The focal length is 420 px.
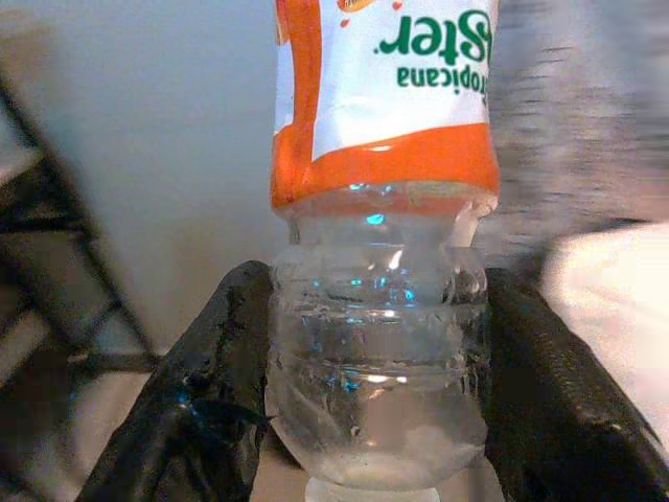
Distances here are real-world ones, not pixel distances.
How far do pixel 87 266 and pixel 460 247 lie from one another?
0.95m

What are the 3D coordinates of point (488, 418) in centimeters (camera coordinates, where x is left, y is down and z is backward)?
(-2.9, 3.1, -8.0)

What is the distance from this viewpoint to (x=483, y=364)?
7.9 centimetres

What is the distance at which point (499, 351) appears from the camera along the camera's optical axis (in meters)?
0.08

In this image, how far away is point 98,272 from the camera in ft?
2.93

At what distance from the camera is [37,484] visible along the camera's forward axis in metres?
0.82

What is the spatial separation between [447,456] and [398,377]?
0.02m

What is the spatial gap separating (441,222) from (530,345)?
2.5 centimetres

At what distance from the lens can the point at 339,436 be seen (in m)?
0.08

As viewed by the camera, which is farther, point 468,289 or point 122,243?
point 122,243

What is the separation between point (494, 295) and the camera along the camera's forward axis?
0.266 feet

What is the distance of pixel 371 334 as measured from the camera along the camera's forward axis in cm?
7.6

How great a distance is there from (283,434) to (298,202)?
0.148 feet

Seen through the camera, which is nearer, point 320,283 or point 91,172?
point 320,283

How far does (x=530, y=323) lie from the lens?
0.234 ft

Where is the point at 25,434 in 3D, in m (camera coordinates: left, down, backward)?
(0.590, 0.356, -0.863)

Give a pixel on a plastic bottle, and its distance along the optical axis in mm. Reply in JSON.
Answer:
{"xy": [382, 263], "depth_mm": 77}
